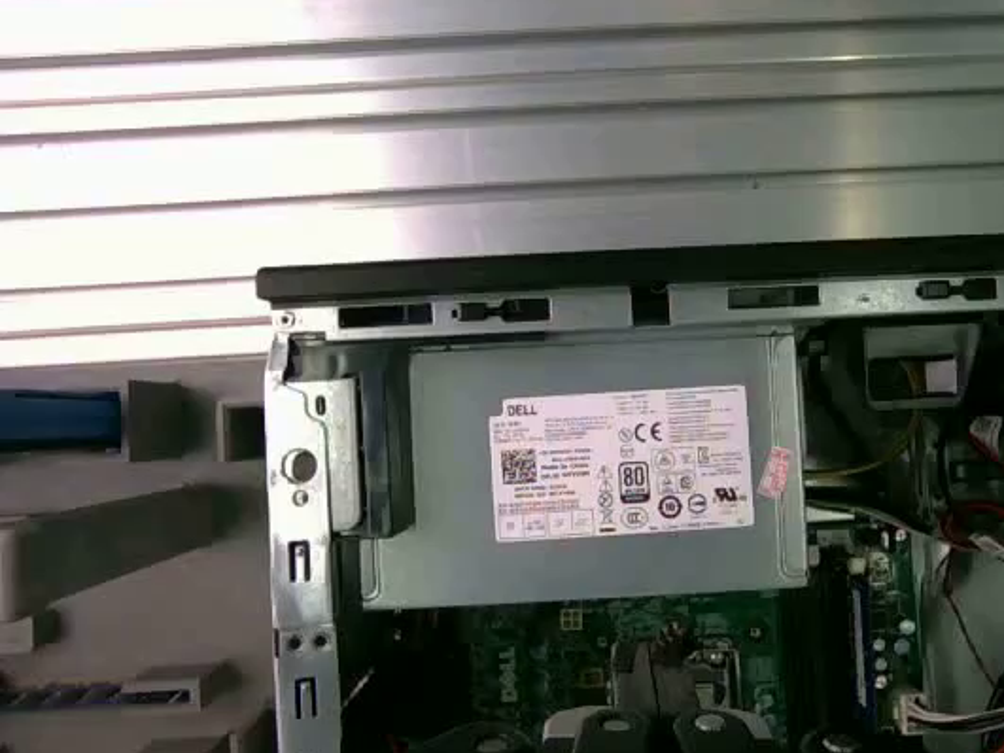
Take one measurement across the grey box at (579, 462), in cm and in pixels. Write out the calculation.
Physical size ≈ 7.6 cm
Edges: (573, 342), (587, 597)
Apparent size = √((587 − 573)² + (597 − 342)²) = 255 px
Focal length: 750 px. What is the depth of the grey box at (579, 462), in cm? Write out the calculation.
Distance from the camera = focal length × physical size / apparent size = 750 × 7.6 / 255 = 22.4 cm
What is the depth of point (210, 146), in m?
0.382
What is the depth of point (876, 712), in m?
0.339
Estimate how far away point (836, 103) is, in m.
0.389
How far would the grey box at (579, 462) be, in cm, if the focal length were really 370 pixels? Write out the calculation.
Distance from the camera = focal length × physical size / apparent size = 370 × 7.6 / 255 = 11.0 cm
